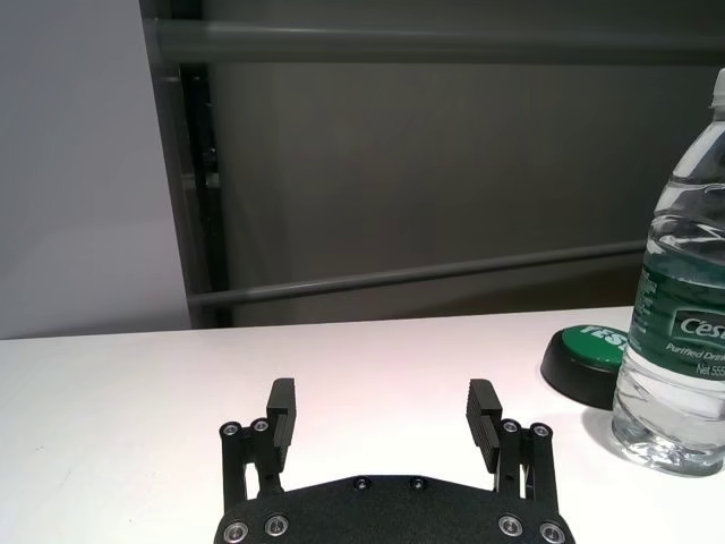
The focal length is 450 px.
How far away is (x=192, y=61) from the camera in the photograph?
52.2cm

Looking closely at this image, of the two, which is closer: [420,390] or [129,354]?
[420,390]

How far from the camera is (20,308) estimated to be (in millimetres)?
418

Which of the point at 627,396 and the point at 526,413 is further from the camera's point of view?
the point at 526,413

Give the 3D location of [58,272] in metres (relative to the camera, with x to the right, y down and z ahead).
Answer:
(-0.283, 0.001, 0.415)

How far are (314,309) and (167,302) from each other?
0.454 metres

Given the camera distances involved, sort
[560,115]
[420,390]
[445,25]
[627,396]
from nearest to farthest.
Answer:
1. [627,396]
2. [420,390]
3. [445,25]
4. [560,115]

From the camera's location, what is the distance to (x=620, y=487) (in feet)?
0.817

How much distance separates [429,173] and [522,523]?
789mm

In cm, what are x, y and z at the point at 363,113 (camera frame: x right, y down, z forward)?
(0.7, -27.5, 77.6)

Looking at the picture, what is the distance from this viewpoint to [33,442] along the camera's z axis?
291 mm

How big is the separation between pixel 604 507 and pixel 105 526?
10.42 inches

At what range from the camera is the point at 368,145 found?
31.33 inches

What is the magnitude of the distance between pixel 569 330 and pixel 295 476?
0.239 metres

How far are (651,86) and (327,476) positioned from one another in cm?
100.0

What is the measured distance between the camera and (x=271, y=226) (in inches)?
31.66

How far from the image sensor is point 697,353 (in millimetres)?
231

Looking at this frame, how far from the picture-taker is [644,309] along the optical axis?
0.817ft

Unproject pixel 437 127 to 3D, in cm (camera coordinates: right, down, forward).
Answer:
(14.5, -26.4, 81.3)

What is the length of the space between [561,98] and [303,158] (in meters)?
0.511

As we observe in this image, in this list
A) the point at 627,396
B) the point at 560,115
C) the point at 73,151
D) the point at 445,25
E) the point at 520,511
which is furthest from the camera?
the point at 560,115

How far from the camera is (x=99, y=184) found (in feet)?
1.302

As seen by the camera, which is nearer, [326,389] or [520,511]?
[520,511]
